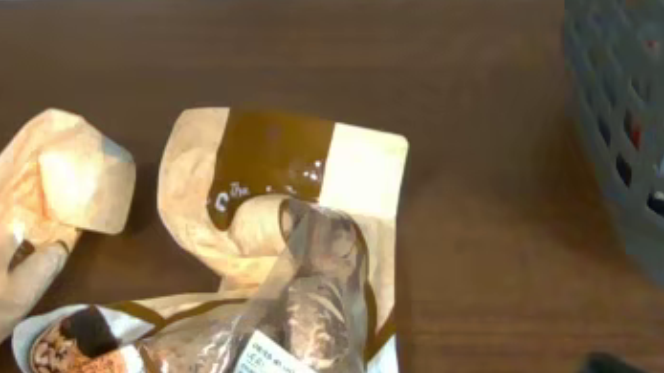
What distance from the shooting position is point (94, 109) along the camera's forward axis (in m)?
0.448

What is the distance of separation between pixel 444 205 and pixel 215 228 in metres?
0.134

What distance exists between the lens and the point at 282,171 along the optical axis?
320 mm

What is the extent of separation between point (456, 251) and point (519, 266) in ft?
0.102

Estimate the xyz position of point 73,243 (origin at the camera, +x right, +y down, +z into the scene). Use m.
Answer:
(-0.138, 0.031, 0.318)

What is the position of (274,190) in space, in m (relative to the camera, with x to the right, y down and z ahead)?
(-0.030, 0.002, 0.316)

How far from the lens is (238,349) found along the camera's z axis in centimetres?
22.2

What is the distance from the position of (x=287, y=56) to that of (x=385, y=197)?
209mm

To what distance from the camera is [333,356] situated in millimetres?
243

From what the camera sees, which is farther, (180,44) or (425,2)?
(425,2)

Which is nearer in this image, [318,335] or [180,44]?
[318,335]

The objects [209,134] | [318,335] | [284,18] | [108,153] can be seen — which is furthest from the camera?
[284,18]

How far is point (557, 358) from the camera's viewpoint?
28.3 centimetres

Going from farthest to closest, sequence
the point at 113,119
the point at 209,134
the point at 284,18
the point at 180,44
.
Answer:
1. the point at 284,18
2. the point at 180,44
3. the point at 113,119
4. the point at 209,134

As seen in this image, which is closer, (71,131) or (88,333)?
(88,333)

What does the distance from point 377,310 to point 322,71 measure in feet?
0.807

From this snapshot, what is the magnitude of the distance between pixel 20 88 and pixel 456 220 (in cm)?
35.8

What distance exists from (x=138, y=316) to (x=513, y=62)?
362 millimetres

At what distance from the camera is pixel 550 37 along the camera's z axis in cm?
51.3

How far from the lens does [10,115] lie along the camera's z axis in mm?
446

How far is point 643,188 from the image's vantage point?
298 mm

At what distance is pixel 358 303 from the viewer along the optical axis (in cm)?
27.9

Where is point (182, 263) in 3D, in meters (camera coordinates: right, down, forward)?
(-0.080, 0.041, 0.327)
